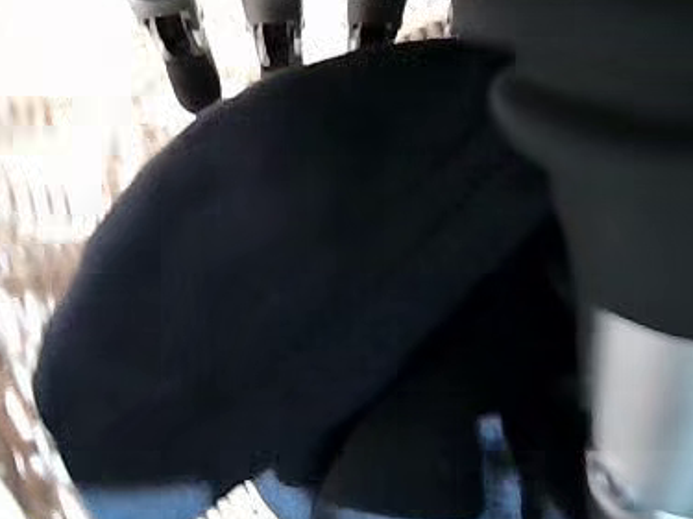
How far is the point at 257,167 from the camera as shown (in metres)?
0.102

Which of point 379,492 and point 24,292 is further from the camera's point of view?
point 24,292

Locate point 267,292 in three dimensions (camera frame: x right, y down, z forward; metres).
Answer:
(-0.014, 0.006, 0.101)

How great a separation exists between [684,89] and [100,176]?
0.164 m

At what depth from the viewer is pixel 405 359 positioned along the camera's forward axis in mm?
101

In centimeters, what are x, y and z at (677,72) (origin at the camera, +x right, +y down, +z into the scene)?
(3.0, -1.7, 5.8)

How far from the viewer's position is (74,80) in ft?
0.611

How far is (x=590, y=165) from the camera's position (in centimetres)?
6.5

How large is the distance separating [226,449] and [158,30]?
92mm

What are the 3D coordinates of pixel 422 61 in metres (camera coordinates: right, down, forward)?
(0.013, -0.035, 0.105)

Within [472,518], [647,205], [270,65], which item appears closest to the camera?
[647,205]

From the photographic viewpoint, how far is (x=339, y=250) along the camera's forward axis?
3.96 inches

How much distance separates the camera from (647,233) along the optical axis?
0.216 feet

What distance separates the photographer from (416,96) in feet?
0.337

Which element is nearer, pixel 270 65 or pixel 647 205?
pixel 647 205

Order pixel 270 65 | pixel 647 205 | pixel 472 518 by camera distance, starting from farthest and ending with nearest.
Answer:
pixel 270 65
pixel 472 518
pixel 647 205

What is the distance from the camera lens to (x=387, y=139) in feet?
0.333

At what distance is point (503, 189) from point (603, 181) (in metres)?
0.035

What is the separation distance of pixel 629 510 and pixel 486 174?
0.054 m

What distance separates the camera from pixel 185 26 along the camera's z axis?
0.429 ft

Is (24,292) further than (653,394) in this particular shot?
Yes

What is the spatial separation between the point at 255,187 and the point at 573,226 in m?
0.053

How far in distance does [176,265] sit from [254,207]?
0.69 inches
